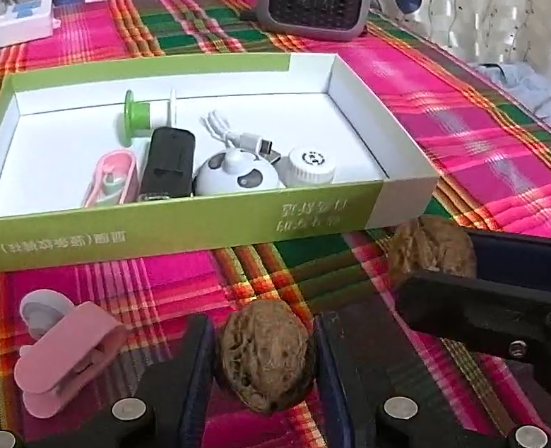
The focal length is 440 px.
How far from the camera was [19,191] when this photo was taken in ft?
0.702

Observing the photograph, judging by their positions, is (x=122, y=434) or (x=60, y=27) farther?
(x=60, y=27)

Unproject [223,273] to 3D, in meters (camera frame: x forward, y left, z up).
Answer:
(0.198, 0.024, -0.023)

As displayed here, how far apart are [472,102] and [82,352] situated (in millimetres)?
383

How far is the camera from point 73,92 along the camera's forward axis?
0.266 metres

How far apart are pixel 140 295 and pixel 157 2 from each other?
1.422 feet

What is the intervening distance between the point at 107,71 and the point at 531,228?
0.300 metres

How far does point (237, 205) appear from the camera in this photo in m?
0.188

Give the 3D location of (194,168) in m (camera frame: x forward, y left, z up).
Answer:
(0.246, 0.046, 0.032)

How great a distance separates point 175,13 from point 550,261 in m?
0.462

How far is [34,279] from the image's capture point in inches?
7.01

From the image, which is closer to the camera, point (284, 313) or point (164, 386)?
point (164, 386)

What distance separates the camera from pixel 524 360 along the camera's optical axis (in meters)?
0.092

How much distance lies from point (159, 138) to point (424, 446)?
207 millimetres

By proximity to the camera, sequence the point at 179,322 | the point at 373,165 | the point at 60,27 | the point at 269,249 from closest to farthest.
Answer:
1. the point at 179,322
2. the point at 269,249
3. the point at 373,165
4. the point at 60,27

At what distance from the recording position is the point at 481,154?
0.303m

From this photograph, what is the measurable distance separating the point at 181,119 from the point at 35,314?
0.174 metres

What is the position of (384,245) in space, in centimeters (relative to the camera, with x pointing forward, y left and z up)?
(22.1, -5.7, -1.1)

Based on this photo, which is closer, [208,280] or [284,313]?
[284,313]

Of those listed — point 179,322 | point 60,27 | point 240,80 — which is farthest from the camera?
point 60,27

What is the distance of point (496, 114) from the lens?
36.3cm

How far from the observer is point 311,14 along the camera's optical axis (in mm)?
400

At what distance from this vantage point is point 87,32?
0.391m
